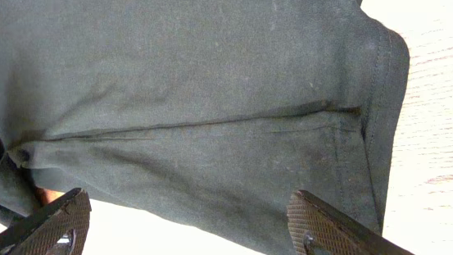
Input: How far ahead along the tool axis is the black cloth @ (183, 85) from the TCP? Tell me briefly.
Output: It's 5.8 inches.
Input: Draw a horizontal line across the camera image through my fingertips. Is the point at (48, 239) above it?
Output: No.
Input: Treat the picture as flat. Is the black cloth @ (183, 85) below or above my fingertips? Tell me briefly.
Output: In the picture, the black cloth @ (183, 85) is above the fingertips.
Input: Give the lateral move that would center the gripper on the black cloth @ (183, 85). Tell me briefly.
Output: Estimate: 0.2 inches to the left.
